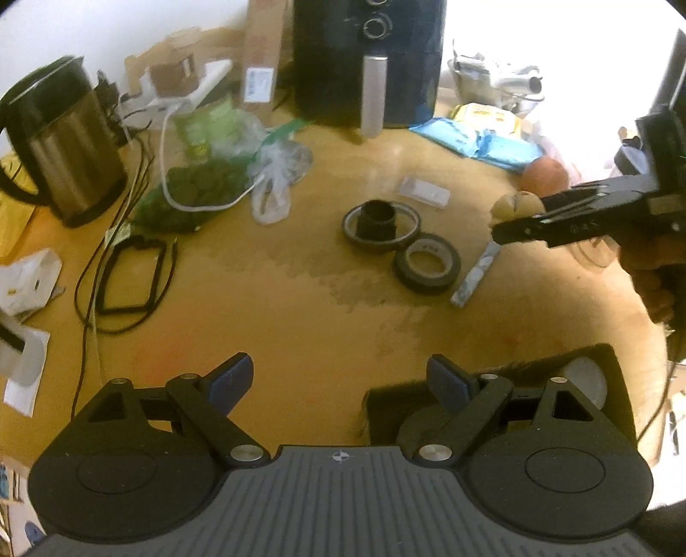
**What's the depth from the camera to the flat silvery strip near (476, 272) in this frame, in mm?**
331 millimeters.

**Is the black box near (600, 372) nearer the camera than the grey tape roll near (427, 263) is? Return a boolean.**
True

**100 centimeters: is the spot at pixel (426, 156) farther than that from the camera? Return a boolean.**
False

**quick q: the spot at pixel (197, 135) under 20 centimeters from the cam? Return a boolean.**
False

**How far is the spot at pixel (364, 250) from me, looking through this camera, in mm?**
The depth is 345 millimeters.

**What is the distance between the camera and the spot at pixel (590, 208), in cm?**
The depth is 16.8 centimeters.

